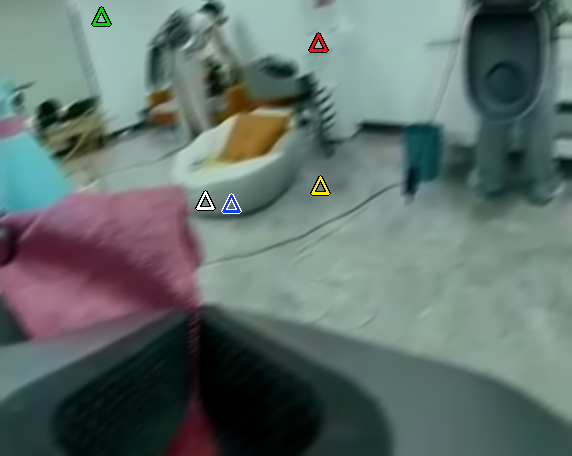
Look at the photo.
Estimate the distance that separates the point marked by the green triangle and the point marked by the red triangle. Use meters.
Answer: about 3.23 metres
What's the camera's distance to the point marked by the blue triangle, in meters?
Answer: about 1.85 metres
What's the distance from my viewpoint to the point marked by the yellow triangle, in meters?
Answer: about 2.12 metres
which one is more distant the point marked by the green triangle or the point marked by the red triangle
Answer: the point marked by the green triangle
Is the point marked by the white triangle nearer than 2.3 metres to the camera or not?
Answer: yes
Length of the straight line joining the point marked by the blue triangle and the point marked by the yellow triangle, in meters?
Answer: about 0.60 metres
